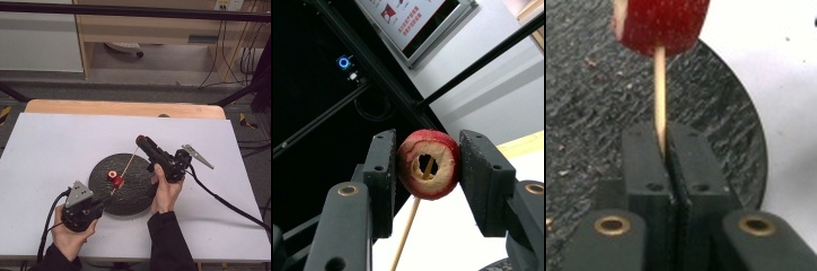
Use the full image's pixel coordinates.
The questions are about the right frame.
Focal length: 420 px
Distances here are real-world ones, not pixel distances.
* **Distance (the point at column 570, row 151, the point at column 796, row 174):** 12.5 centimetres
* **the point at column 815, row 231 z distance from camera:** 22.0 centimetres
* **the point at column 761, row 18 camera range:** 35.2 centimetres
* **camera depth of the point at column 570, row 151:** 19.4 centimetres
